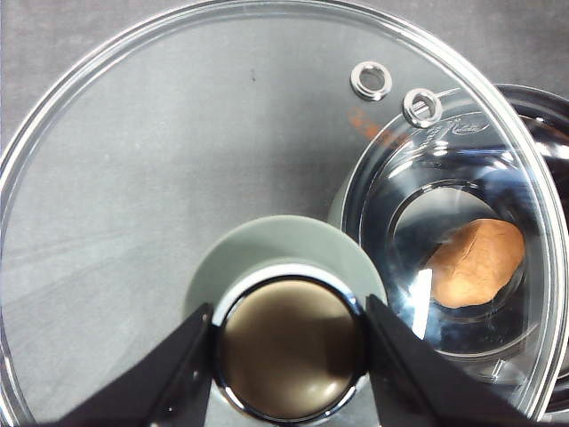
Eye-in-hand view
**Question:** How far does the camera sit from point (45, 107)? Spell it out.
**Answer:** fifteen centimetres

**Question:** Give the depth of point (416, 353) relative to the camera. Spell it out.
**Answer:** nine centimetres

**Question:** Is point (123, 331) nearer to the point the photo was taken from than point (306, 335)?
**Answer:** no

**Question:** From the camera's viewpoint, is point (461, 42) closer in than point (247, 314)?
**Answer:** no

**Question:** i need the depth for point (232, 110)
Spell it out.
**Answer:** forty-seven centimetres

